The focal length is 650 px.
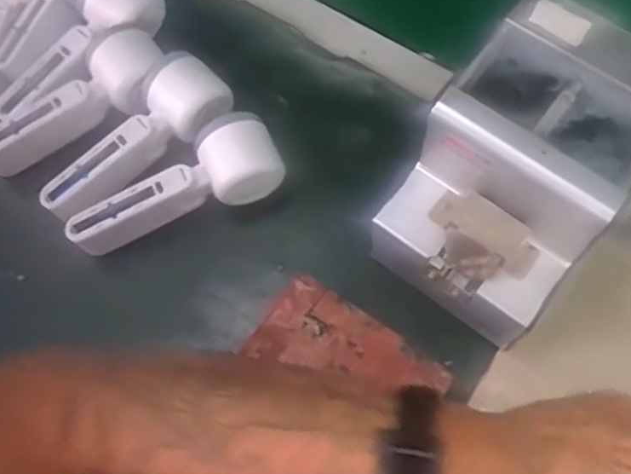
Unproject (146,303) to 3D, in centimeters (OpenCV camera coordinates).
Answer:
(-14.6, 5.7, 56.8)

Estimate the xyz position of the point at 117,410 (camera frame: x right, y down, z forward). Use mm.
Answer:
(-100, 88, 334)

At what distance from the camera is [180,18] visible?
56.1 cm

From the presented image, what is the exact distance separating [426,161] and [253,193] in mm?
139

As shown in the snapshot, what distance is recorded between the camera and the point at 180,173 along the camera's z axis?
0.487 m

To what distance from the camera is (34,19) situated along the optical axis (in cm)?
53.3

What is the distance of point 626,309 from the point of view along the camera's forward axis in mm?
475

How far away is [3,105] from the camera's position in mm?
509

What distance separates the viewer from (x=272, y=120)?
21.67 inches

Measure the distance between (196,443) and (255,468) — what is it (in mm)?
34

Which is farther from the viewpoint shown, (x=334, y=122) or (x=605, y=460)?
(x=334, y=122)

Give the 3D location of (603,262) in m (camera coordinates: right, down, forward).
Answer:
(0.214, 0.019, 0.475)

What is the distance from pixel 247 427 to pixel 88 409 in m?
0.081

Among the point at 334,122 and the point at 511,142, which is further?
the point at 334,122

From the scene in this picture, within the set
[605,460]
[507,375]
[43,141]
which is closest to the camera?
[605,460]

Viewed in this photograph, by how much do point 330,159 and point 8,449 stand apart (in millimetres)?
336

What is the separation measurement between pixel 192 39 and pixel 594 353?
410 millimetres

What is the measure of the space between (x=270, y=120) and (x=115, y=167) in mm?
134

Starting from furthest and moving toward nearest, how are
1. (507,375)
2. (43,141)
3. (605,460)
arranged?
(43,141) > (507,375) > (605,460)

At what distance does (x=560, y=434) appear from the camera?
327mm

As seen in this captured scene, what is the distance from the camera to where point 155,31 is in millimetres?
549

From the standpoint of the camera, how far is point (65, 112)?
0.506m

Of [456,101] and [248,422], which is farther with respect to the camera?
[456,101]
